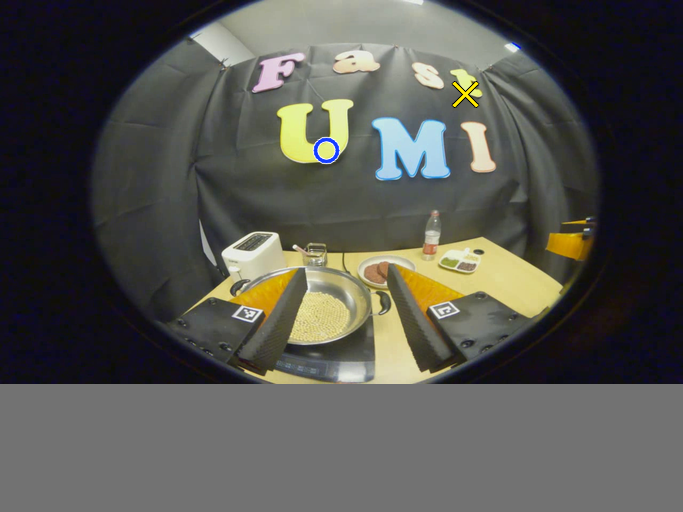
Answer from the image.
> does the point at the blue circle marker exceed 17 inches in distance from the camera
Yes.
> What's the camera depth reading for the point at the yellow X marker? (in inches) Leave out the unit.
25.2
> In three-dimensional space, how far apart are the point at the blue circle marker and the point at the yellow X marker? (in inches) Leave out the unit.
37.1
